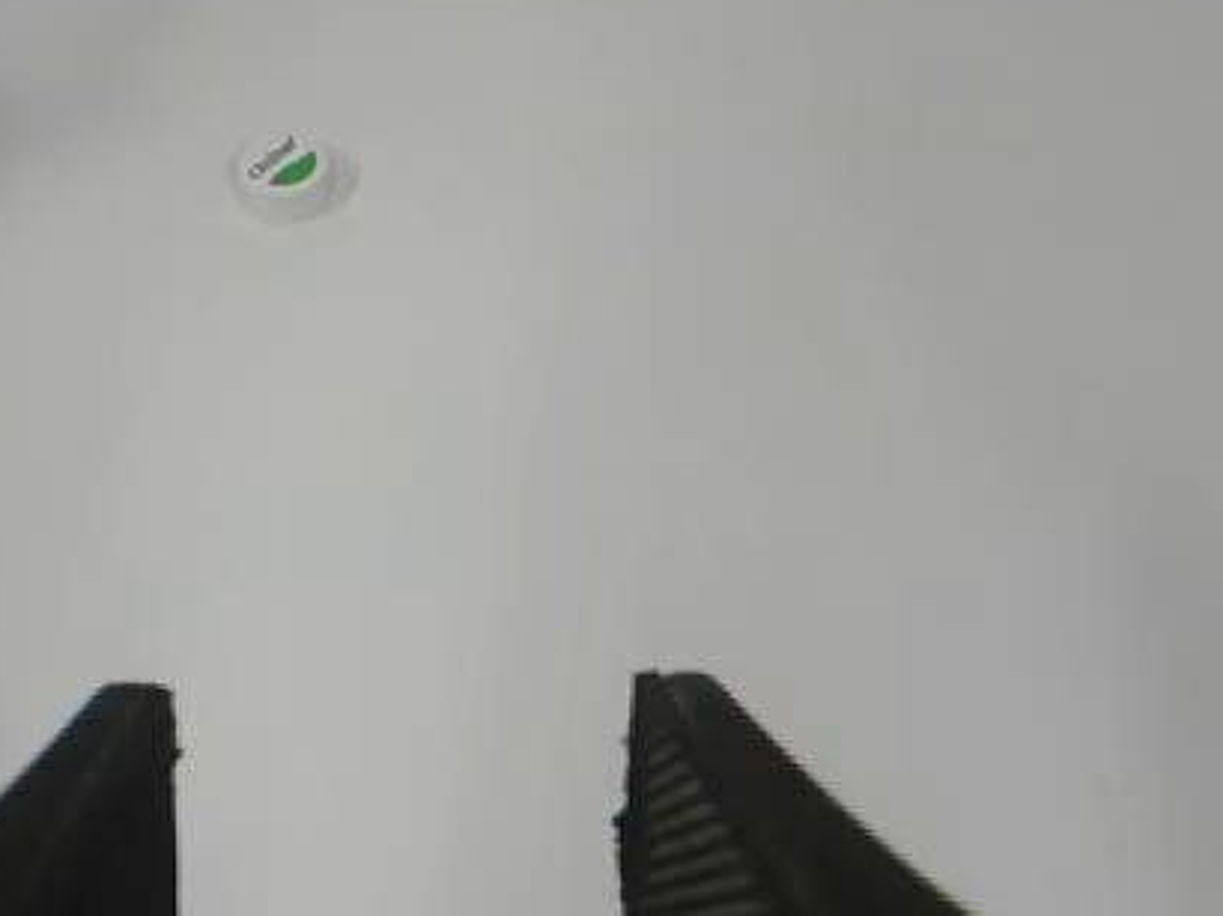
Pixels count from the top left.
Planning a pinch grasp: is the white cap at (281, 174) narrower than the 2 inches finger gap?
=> yes
